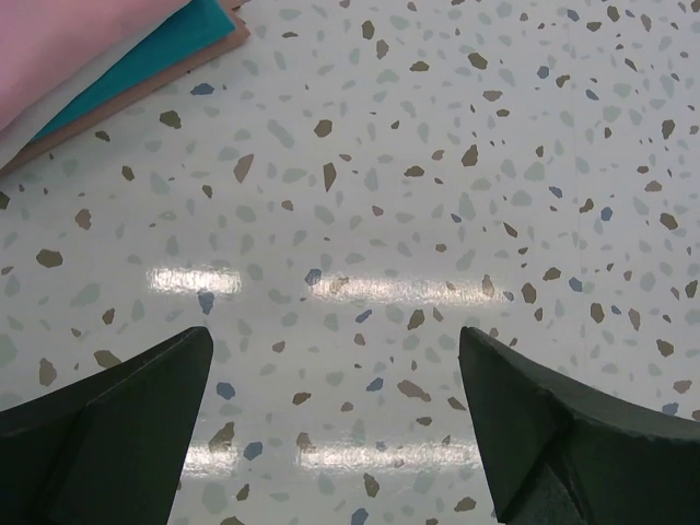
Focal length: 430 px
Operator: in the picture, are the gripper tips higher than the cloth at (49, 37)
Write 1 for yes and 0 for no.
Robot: 0
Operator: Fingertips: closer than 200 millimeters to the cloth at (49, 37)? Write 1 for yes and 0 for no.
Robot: 0
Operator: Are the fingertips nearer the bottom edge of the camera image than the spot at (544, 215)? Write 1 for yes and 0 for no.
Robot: 1
